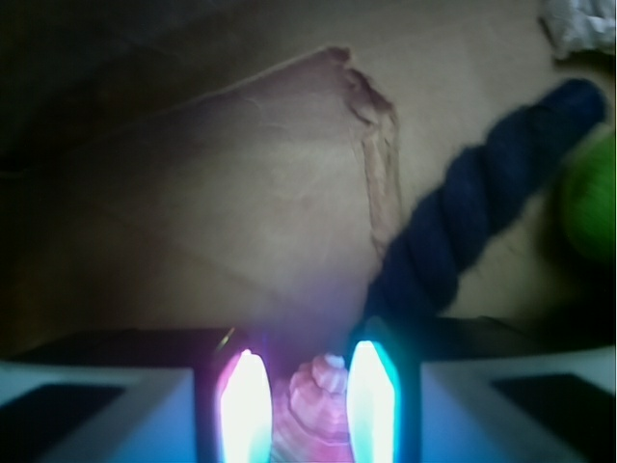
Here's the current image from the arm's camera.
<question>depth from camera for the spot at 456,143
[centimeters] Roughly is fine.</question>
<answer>It's roughly 8 cm from the lens.</answer>
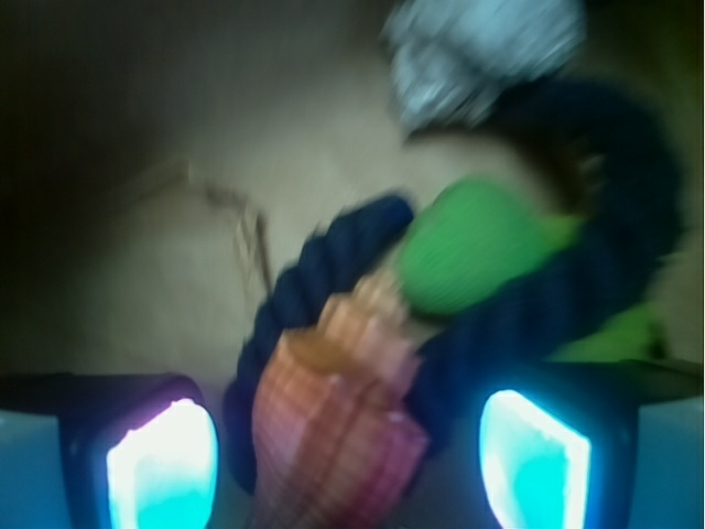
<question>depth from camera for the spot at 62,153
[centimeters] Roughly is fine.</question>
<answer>It's roughly 11 cm from the lens.</answer>
